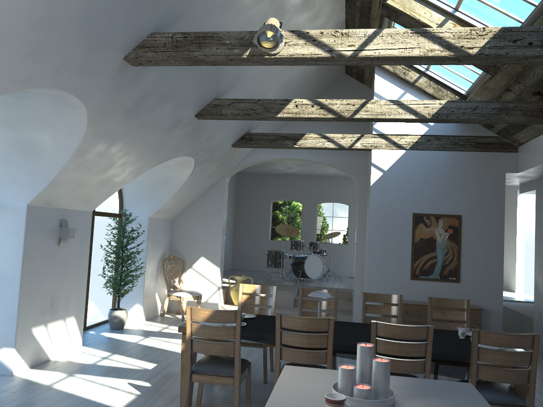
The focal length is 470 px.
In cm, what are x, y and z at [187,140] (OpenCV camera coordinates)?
(-117, -88, 658)

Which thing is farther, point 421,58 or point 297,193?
point 297,193

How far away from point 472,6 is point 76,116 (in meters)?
4.39

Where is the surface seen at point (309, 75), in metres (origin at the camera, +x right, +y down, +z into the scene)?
(0.62, -2.11, 7.79)

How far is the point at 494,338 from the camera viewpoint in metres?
3.49

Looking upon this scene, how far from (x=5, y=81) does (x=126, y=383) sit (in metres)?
3.16

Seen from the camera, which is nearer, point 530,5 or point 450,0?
point 530,5

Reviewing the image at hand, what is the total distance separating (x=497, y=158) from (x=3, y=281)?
6946 millimetres

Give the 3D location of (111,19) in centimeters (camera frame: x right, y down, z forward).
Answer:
(-124, -142, 366)

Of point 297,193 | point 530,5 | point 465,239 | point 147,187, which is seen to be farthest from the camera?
point 297,193

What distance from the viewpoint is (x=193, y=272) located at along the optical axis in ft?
30.5

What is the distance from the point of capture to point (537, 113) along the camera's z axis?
5448mm

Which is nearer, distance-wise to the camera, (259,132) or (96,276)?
(96,276)

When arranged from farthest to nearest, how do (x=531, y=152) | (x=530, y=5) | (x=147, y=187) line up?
(x=147, y=187) → (x=531, y=152) → (x=530, y=5)

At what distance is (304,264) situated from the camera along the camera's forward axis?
11602 mm

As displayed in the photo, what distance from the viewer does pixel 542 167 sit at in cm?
662

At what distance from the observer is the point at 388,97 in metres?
7.68

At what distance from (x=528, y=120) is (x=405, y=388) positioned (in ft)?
13.9

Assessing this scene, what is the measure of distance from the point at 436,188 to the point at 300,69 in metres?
2.83

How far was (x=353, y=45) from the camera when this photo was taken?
3.83 meters

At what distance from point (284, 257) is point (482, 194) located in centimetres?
633

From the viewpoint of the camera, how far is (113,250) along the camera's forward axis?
7.61 metres

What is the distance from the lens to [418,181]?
7505 mm
